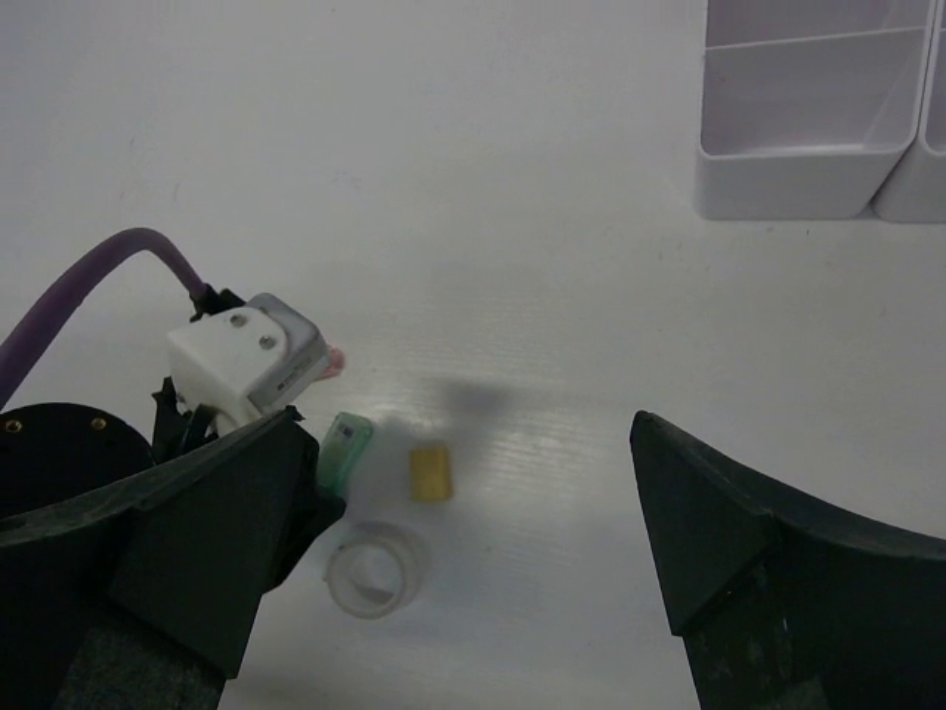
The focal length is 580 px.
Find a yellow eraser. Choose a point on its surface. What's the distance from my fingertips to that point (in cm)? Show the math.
Where the fingertips would meet: pixel (463, 425), depth ≈ 14.9 cm
Yellow eraser: pixel (432, 484), depth ≈ 35.3 cm
Ahead = object depth - fingertip depth = 35.3 - 14.9 = 20.4 cm
Right of the fingertips ≈ -2.7 cm
Down from the fingertips ≈ 6.2 cm
Total distance = √(ahead² + right² + down²) = √(20.4² + (-2.7)² + 6.2²) = 21.5 cm
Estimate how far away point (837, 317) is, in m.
0.317
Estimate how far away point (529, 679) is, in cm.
31.9
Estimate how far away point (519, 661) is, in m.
0.323
